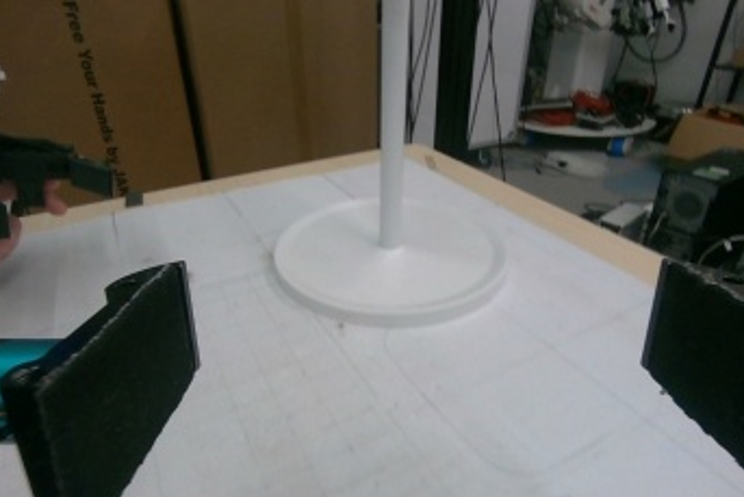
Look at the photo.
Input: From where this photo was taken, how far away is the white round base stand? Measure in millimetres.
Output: 397
